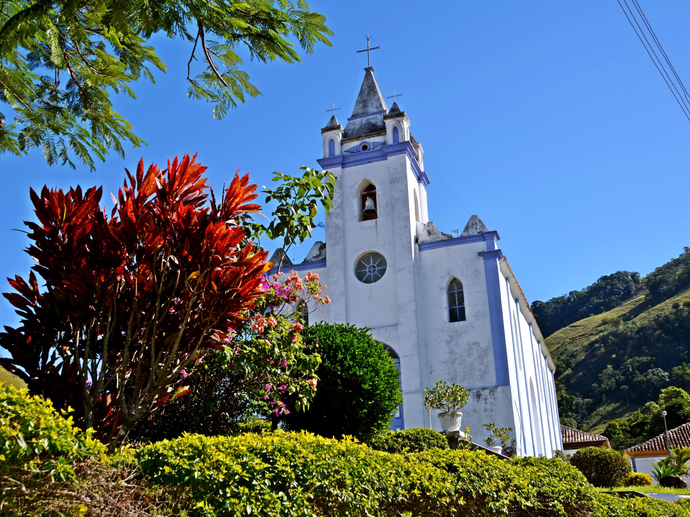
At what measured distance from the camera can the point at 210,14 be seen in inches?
180

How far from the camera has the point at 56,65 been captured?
18.2 feet

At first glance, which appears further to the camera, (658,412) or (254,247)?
(658,412)

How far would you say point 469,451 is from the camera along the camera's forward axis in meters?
7.69

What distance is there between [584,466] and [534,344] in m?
9.22

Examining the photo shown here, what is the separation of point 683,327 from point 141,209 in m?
85.3

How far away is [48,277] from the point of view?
16.4 feet

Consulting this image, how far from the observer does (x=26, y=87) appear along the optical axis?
223 inches

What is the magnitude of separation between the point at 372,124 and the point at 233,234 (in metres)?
17.8

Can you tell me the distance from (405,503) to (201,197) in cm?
350

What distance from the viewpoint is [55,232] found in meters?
4.92

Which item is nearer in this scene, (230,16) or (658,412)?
(230,16)

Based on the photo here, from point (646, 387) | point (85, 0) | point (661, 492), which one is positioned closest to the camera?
point (85, 0)

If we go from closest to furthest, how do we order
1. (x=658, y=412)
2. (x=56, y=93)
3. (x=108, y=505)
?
(x=108, y=505), (x=56, y=93), (x=658, y=412)

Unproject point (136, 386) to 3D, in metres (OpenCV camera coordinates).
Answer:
(-1.78, 1.09, 5.08)

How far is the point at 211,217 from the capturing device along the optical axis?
5234 mm

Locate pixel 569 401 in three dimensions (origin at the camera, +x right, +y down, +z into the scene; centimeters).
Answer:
(2795, 1783, 7392)

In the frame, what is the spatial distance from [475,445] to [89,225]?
10531 mm

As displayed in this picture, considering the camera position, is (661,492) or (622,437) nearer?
(661,492)

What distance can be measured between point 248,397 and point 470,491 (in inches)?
135

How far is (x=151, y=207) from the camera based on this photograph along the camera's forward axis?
16.7ft

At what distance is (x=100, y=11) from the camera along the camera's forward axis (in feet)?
14.7

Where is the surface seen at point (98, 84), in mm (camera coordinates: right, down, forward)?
(-2387, -1684, 5769)
